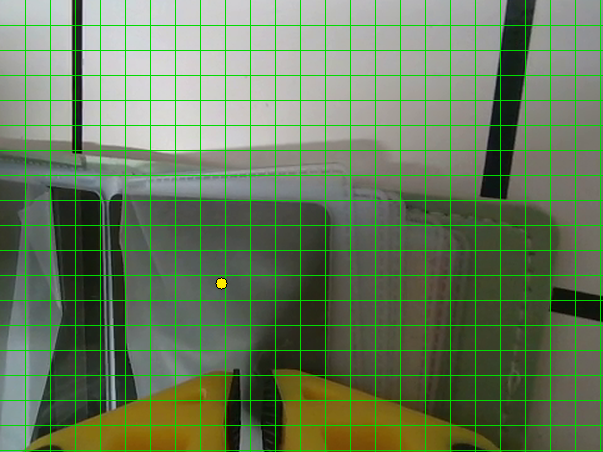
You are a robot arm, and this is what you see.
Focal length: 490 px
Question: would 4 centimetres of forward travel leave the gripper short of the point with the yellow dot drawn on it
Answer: nope

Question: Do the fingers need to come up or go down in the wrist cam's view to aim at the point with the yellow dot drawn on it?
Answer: up

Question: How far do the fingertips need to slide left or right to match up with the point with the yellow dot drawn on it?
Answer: left by 0.7 centimetres

